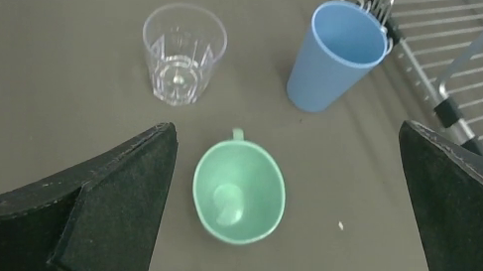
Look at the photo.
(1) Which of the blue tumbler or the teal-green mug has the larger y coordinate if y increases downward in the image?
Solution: the teal-green mug
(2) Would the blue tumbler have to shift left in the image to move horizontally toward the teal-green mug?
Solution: yes
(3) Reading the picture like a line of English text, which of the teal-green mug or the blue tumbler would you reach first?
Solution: the teal-green mug
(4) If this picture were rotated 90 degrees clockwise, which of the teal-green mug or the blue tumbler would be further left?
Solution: the teal-green mug
